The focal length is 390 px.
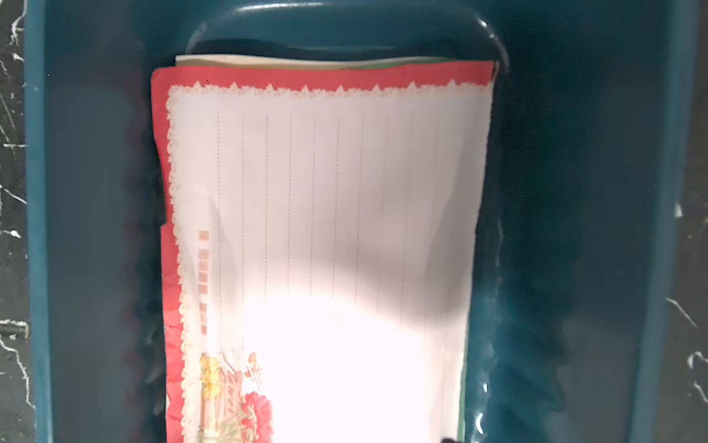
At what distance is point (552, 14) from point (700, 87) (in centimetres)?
7.5

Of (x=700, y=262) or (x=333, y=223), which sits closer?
(x=333, y=223)

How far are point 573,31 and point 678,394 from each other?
0.142 metres

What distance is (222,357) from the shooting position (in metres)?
0.146

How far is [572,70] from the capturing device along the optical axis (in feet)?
0.453

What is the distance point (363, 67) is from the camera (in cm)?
14.6

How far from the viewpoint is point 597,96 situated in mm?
128

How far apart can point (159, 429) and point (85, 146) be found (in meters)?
0.108

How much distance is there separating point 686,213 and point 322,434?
0.538 ft

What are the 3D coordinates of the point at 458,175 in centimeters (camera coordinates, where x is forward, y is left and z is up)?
(14.9, -3.7, 1.5)

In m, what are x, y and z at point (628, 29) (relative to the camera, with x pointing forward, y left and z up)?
(0.116, -0.072, 0.047)

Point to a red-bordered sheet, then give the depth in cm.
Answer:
(324, 250), 15.0 cm

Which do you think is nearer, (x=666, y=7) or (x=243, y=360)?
(x=666, y=7)

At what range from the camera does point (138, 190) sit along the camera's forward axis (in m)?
0.135

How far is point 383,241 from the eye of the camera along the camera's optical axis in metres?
0.150

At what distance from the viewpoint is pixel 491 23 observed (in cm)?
15.3

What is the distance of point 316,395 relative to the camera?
0.492ft

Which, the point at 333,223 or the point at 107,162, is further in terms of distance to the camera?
the point at 333,223
